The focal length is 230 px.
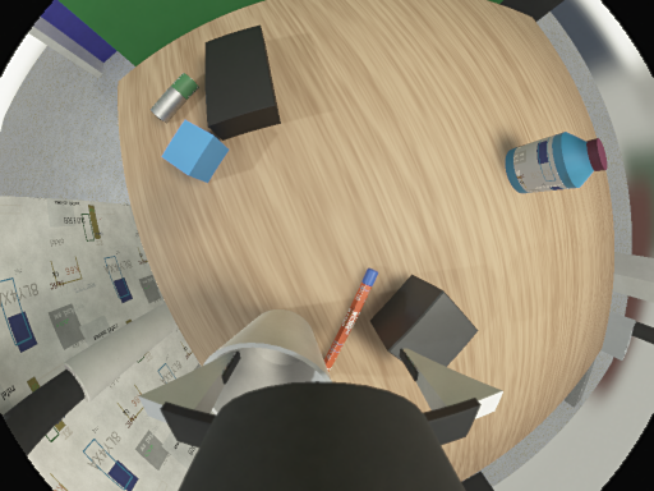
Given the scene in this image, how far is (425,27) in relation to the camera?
7.07 inches

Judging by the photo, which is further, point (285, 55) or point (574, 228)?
point (574, 228)

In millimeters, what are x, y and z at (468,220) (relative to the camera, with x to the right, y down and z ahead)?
(145, -26, 203)

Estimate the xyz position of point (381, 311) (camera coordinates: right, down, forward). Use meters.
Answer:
(0.050, 0.060, 0.200)

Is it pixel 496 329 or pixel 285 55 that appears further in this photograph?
pixel 496 329

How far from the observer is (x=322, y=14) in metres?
0.172

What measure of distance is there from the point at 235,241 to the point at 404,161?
0.170 meters

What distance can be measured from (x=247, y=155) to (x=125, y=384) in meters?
0.554

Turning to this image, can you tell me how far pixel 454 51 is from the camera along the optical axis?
18.5 centimetres

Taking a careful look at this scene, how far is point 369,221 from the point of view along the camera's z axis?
0.197 metres

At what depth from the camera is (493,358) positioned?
0.224 metres

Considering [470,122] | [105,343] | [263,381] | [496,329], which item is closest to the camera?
[263,381]

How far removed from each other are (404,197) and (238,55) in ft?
0.659

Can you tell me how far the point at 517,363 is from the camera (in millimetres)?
231

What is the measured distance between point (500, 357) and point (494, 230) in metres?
0.180

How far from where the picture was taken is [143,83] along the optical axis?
0.165m

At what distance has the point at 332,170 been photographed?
19.1 centimetres

